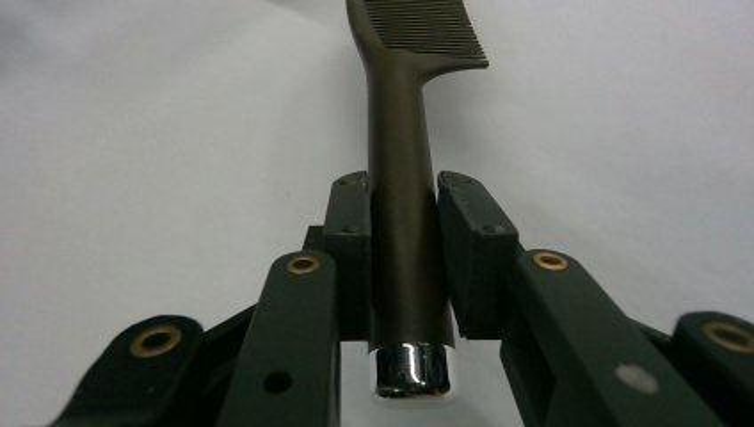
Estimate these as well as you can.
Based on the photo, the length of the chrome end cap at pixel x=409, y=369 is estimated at 1.4cm.
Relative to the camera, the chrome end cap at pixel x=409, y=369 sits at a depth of 7.1cm.
